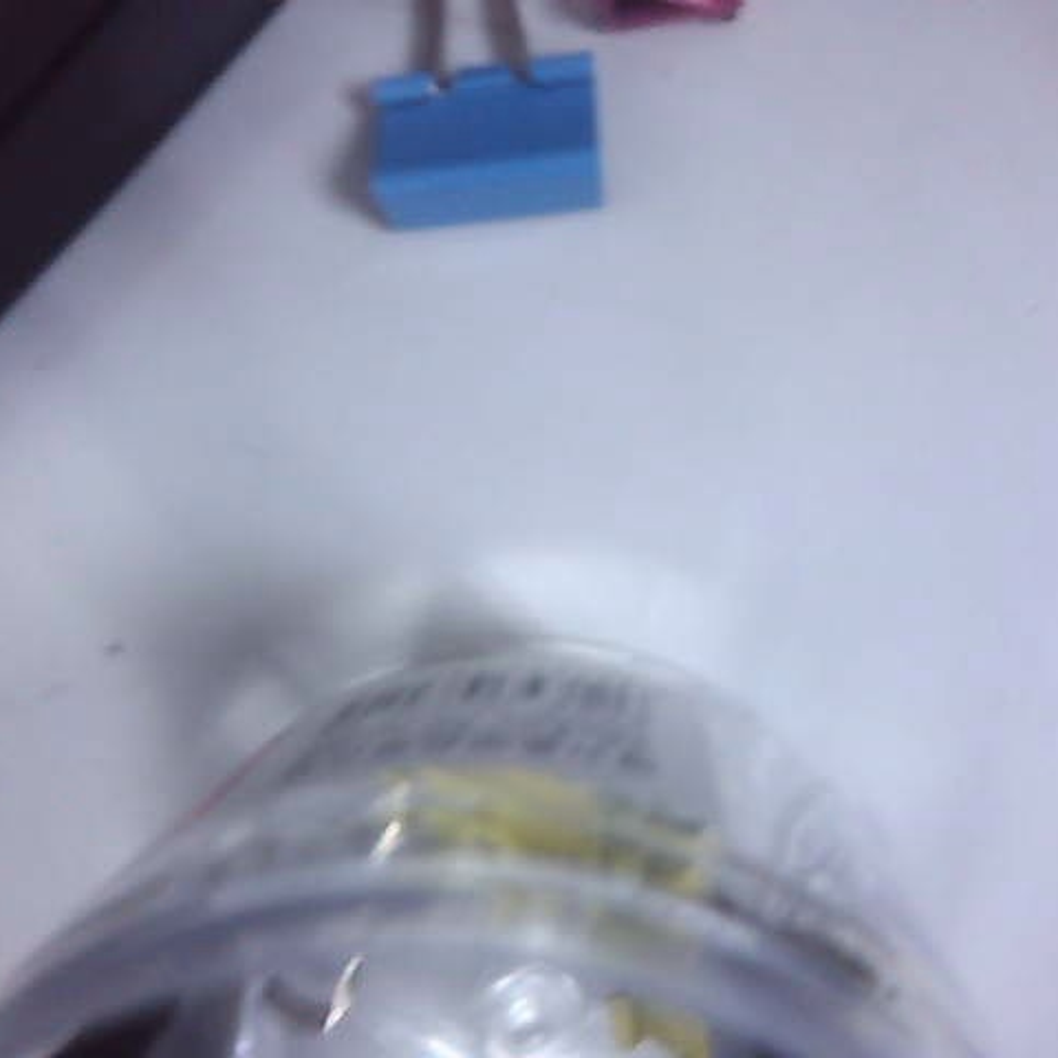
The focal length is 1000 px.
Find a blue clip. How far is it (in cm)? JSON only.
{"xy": [492, 144], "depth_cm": 11.1}
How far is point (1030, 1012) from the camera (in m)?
0.127
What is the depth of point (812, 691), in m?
0.124
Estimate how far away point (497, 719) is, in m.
0.110
